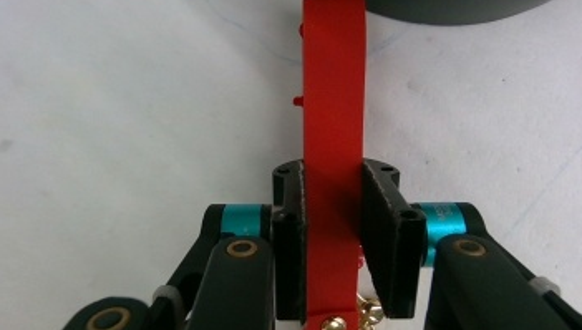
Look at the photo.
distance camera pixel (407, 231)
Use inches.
3in or so.

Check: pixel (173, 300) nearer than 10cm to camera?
yes

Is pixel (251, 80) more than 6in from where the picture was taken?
no

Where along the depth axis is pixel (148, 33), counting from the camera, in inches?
I'd say 4in.

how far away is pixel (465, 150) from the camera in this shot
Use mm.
119mm from the camera.

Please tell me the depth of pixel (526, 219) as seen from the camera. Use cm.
Its depth is about 12cm.

